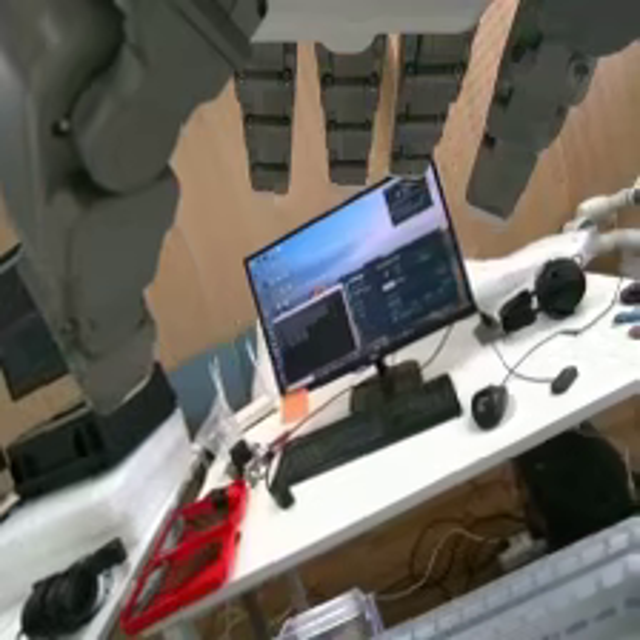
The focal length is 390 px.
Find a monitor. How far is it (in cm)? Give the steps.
Pixel: (381, 272)
Opposite edges: (261, 318), (455, 241)
Size in pixels = √((455 − 261)² + (318 − 241)²) = 209 px
True size ≈ 53.0 cm
Depth = focal length × true size / size in pixels = 390 × 53.0 / 209 = 98.9 cm
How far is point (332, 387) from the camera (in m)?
1.236
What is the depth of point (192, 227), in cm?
268.3
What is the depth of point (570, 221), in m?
2.491
